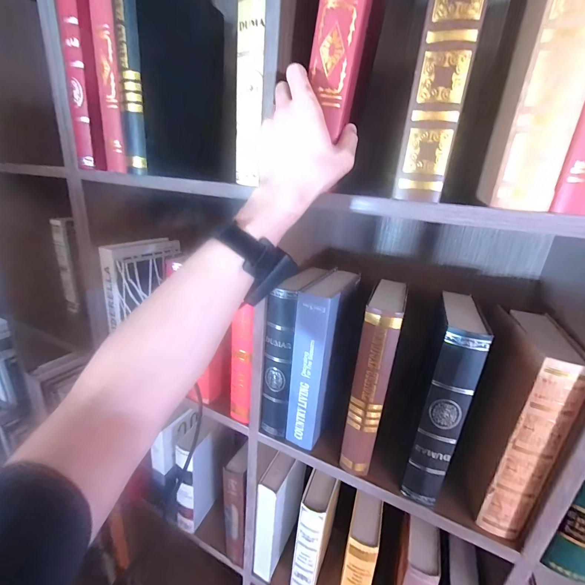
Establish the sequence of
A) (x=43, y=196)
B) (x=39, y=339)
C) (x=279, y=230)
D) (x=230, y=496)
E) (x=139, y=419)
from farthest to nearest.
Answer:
(x=39, y=339) > (x=43, y=196) > (x=230, y=496) > (x=279, y=230) > (x=139, y=419)

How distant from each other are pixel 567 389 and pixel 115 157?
66.9 cm

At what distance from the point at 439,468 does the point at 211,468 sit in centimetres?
54.6

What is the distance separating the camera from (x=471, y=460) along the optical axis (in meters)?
0.439

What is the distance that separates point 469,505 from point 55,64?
2.992 ft

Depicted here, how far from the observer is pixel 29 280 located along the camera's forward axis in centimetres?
97.8

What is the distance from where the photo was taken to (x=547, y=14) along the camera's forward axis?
24.3 centimetres

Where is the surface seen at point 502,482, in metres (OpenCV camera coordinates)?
(0.259, 0.234, 0.365)

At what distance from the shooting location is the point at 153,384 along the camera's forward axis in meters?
0.232

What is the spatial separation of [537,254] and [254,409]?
55.6 centimetres

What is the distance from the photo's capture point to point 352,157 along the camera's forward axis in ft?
1.032

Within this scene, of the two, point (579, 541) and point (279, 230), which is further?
point (579, 541)

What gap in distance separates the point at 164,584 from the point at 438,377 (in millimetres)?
1114

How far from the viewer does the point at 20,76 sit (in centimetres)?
70.9

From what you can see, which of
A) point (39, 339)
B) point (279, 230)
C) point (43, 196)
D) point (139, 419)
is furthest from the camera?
point (39, 339)

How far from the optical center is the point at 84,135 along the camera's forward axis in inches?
19.54

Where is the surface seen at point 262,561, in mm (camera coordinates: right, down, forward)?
(-66, 591, 651)

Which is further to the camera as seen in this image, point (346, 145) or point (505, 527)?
point (505, 527)

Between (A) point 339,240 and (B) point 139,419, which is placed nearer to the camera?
(B) point 139,419

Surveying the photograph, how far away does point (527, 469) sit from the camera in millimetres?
348

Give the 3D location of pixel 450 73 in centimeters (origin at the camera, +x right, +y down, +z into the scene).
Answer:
(14.3, -19.8, 26.7)

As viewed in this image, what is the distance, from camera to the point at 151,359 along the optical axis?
228 millimetres

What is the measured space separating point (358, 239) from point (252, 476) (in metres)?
0.514
